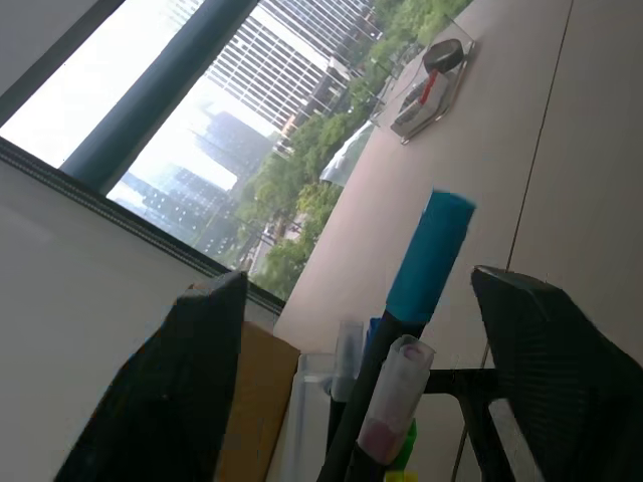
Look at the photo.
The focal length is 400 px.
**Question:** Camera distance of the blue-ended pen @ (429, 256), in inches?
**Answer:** 3.8 inches.

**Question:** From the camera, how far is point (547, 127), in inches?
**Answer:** 10.7 inches.

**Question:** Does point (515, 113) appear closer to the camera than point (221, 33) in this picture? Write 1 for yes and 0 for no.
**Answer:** 1

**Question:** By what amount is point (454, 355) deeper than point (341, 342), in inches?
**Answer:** 3.1 inches.

